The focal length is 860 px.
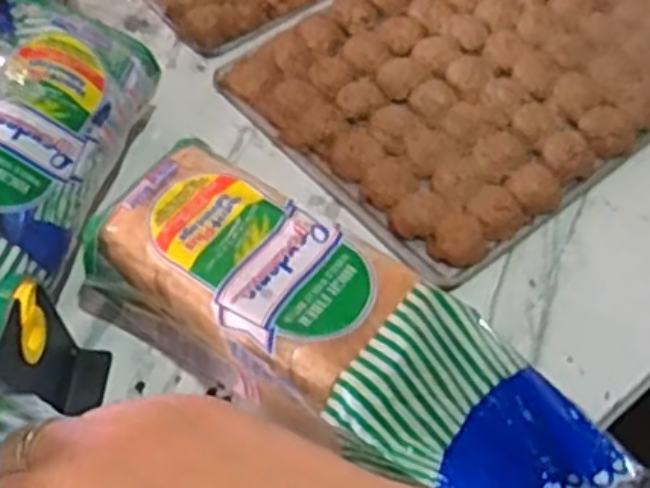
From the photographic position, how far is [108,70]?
0.722 metres

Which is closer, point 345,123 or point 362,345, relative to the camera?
point 362,345

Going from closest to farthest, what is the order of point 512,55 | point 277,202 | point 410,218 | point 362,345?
point 362,345
point 277,202
point 410,218
point 512,55

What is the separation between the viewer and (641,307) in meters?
0.695

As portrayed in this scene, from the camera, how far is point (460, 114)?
0.791 metres

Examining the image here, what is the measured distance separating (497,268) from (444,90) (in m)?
0.189

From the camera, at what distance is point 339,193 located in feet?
2.490

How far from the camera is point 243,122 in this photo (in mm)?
816

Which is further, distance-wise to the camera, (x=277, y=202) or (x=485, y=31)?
(x=485, y=31)

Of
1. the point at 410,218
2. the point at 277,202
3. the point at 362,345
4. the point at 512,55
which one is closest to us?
the point at 362,345

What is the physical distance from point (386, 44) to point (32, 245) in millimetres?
398

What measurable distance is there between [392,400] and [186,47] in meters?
0.485

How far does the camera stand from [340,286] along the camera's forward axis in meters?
0.590

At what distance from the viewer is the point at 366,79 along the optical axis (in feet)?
2.683

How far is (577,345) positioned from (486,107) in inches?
9.45

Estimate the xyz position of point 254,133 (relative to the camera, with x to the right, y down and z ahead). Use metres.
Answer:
(-0.067, -0.105, 0.809)

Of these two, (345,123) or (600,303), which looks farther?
(345,123)

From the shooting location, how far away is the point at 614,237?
735 mm

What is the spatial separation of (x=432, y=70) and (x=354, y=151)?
125 millimetres

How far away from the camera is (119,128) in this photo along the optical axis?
731mm

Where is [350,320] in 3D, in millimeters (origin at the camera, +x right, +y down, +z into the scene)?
(16, 50, 575)

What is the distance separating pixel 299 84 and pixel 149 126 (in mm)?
151

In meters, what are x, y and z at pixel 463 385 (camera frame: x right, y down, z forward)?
(0.093, 0.095, 0.586)
